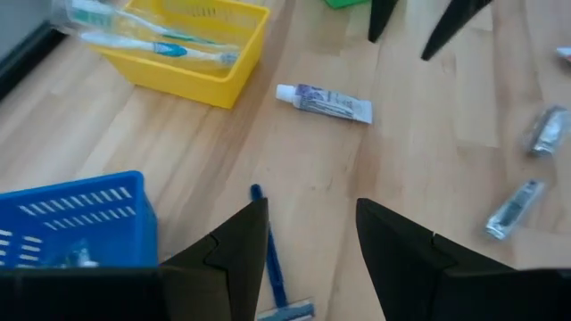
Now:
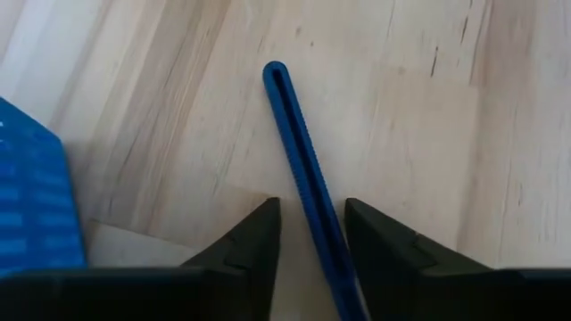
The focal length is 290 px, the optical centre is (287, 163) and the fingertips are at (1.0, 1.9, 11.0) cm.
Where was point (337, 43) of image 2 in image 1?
[285, 176]
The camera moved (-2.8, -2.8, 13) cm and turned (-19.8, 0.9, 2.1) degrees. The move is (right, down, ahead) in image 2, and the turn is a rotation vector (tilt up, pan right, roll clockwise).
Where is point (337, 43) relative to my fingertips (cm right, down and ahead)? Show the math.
Same point in image 1: (285, 176)
Lens distortion: small
With the camera's turn undone = (285, 176) rotated by (19.8, -0.9, -2.1) degrees = (279, 73)
Shift in x = 279 - 337 = -58 px
Pixels from centre = 279 - 287 = -8 px
Depth = (focal length × move right - pixels from centre × move ahead) / shift = (290 × (-2.8) - (-8) × 13) / (-58) = (-812 - (-104)) / (-58) = -708 / (-58) = 12.2 cm
Right of the camera = (x - centre x) × depth / focal length = (337 - 287) × 12.2 / 290 = 2.1 cm
Down from the camera = (y - centre y) × depth / focal length = (43 - 163) × 12.2 / 290 = -5.0 cm
Offset = (right, down, depth) - fingertips = (2.1, -5.0, 12.2) - (1.0, 1.9, 11.0) = (1.1, -6.9, 1.2) cm
If I closed now, would that point be between the fingertips? no
